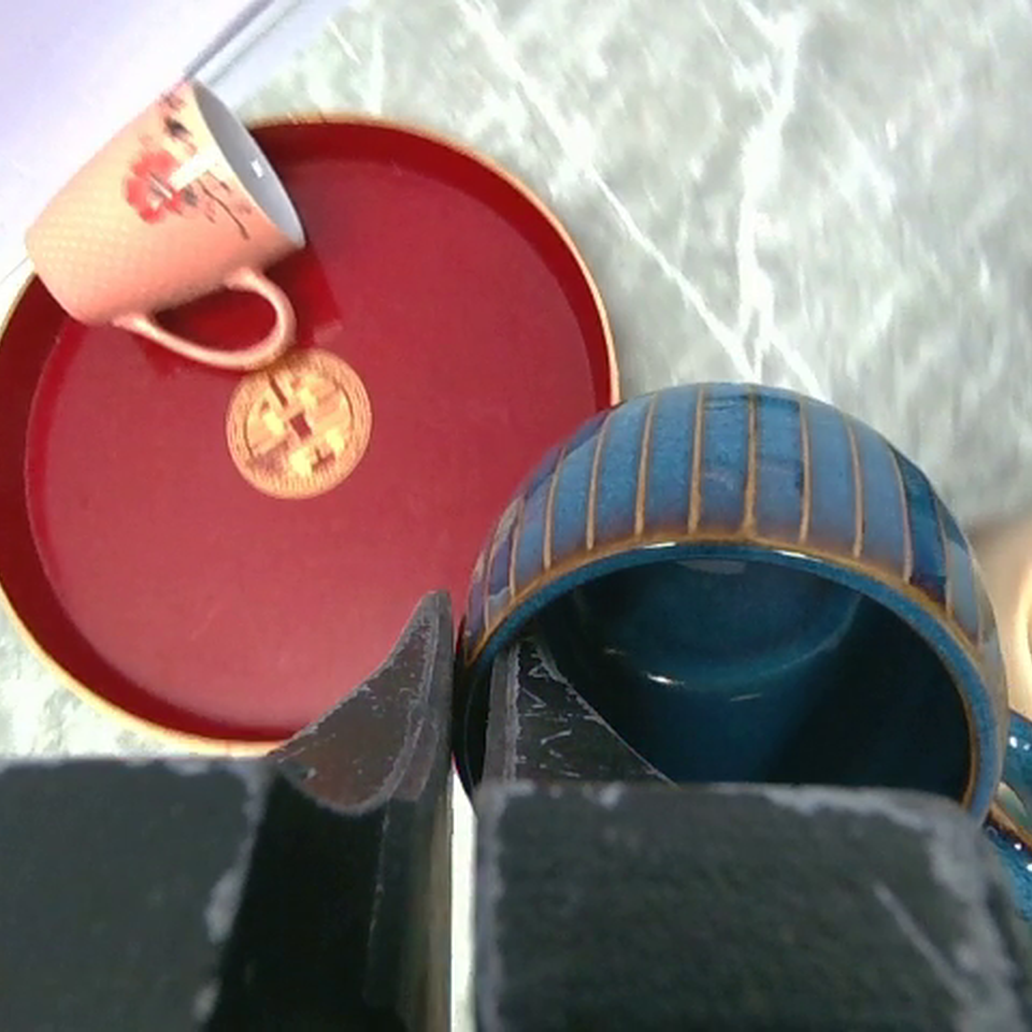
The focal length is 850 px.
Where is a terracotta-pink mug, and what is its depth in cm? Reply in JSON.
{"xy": [177, 213], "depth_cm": 35.1}
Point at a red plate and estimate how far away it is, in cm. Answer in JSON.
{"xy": [216, 607], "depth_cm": 38.5}
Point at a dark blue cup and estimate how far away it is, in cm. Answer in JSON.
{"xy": [708, 495], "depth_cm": 10.8}
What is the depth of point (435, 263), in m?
0.410
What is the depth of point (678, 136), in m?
0.414
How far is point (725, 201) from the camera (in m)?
0.404
